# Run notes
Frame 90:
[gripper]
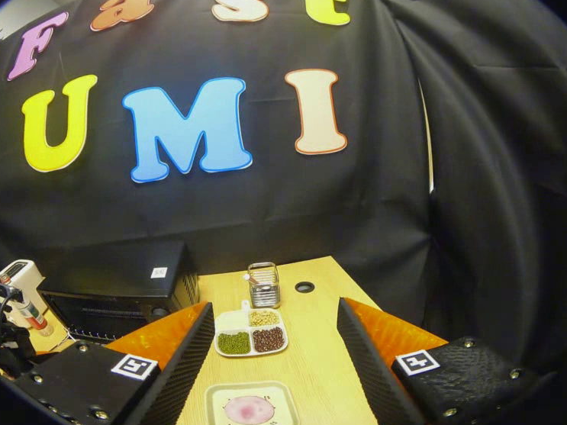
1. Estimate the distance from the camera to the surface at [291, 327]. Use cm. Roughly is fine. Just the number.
52
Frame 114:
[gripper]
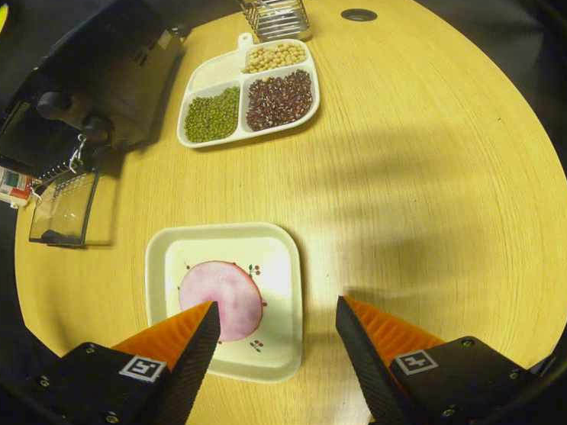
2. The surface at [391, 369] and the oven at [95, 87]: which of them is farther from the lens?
oven at [95, 87]
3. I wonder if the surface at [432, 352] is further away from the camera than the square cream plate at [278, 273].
no
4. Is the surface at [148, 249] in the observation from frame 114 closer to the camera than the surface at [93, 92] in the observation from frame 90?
yes
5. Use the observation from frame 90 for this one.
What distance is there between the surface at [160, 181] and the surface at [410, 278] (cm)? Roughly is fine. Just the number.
96
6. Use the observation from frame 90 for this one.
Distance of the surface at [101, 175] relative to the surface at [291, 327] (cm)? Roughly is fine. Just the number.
67
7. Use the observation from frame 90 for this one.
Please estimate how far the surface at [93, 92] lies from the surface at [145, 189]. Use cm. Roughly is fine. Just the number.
37
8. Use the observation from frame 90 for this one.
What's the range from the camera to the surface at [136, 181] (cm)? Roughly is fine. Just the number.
58
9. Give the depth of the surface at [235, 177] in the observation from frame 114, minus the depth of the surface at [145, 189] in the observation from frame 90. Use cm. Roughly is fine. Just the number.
-35
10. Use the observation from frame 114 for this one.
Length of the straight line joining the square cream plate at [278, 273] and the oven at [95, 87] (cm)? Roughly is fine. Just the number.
29
